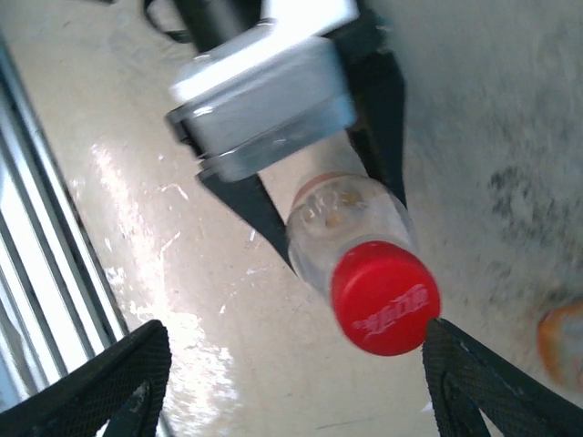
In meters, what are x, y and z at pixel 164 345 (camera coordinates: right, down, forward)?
(-0.033, 0.034, 0.093)

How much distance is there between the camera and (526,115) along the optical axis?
349 millimetres

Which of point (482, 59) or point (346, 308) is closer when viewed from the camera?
point (346, 308)

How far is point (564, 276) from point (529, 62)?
215mm

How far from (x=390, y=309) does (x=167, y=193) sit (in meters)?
0.28

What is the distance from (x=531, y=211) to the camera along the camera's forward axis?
1.142 feet

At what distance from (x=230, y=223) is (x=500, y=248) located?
10.39 inches

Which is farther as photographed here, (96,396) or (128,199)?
(128,199)

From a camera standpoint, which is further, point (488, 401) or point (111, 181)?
point (111, 181)

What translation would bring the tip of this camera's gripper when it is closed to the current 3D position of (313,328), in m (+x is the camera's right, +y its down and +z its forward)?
(0.020, 0.074, 0.244)

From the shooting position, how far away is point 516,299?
1.137ft

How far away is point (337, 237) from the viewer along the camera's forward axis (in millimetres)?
135

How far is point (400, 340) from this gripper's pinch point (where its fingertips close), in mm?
33

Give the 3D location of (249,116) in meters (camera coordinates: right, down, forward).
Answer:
(-0.011, -0.027, 0.095)

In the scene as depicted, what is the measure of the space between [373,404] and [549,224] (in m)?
0.25

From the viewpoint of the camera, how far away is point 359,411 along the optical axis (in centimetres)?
34.0

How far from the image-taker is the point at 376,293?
10.5cm

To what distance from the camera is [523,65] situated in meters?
0.35

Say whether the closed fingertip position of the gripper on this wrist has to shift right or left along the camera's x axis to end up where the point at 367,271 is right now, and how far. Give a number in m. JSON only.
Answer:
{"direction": "right", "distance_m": 0.021}

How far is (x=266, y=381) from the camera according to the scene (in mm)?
338

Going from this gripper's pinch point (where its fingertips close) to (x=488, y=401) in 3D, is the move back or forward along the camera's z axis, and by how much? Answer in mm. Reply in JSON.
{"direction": "back", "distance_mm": 31}

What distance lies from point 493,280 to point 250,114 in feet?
1.11

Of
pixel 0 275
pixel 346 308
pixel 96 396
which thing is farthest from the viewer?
pixel 0 275

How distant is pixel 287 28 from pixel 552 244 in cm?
37.1

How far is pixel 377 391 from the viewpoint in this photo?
341 millimetres

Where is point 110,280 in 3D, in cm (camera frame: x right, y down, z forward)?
(-17.1, 6.1, 33.5)

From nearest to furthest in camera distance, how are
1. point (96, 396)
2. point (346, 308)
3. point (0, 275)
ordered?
point (96, 396)
point (346, 308)
point (0, 275)
